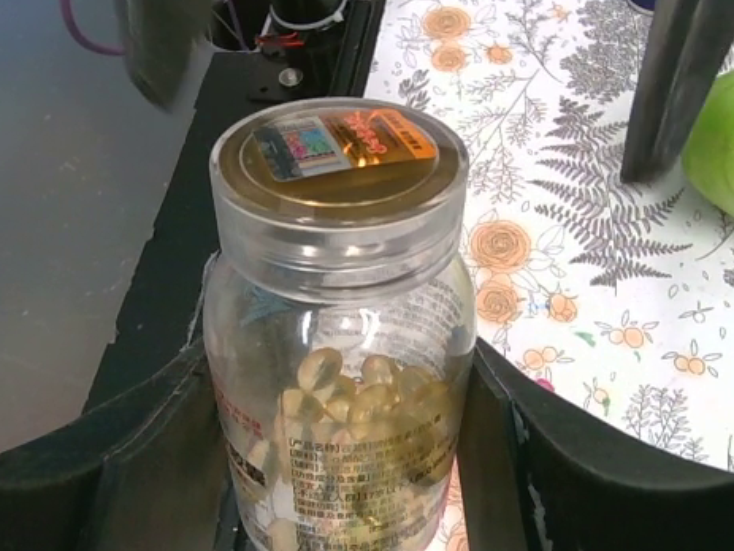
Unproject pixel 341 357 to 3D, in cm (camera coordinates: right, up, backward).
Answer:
(-0.4, -1.3, -9.7)

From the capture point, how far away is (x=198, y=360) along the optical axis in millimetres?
120

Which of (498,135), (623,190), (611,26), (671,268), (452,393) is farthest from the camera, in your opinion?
(611,26)

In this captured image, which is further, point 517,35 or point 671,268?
point 517,35

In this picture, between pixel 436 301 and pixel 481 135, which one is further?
pixel 481 135

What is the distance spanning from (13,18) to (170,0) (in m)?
0.593

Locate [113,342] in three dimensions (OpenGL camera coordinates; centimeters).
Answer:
(-16.8, -4.5, -40.8)

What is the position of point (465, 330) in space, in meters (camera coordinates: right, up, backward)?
(0.017, -0.010, -0.111)

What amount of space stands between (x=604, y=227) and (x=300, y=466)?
350mm

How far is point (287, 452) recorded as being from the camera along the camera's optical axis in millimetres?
108

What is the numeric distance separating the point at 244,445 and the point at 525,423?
5.1cm

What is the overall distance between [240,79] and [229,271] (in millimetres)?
447

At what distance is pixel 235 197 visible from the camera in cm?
8.6

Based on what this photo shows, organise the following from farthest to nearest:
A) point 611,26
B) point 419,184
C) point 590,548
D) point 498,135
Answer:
1. point 611,26
2. point 498,135
3. point 419,184
4. point 590,548

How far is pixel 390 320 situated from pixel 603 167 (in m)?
0.380

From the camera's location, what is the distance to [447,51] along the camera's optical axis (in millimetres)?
497

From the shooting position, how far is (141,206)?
45.9 centimetres

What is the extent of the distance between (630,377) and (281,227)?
0.331 metres

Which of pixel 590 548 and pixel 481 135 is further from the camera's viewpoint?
pixel 481 135

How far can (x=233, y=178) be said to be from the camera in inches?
3.49

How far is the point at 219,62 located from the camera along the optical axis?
1.704 feet

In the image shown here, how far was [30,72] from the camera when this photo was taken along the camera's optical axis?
543 mm

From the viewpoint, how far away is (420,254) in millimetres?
90
